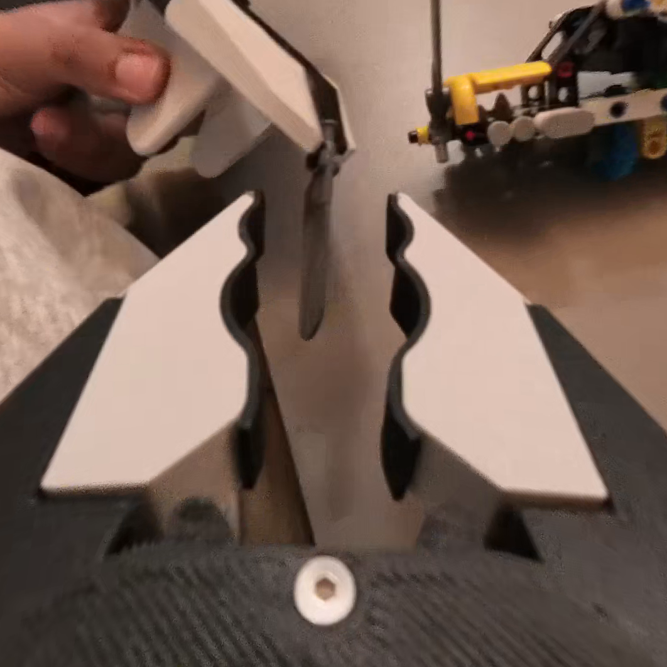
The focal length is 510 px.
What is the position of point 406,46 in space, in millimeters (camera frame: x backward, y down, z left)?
(-230, -145, -37)

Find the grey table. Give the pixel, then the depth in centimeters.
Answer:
[639, 355], 17.3 centimeters

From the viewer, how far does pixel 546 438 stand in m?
0.07

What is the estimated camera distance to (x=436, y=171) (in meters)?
0.21

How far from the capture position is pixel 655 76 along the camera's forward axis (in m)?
0.17

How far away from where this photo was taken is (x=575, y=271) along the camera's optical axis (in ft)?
0.61

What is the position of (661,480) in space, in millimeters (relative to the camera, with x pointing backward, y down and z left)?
(-69, 17, -41)

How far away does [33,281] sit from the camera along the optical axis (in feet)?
0.46

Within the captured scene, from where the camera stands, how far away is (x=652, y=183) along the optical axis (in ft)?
0.61

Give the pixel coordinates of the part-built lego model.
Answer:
(639, 94)

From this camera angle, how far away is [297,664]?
0.05 metres

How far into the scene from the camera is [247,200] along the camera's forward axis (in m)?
0.12
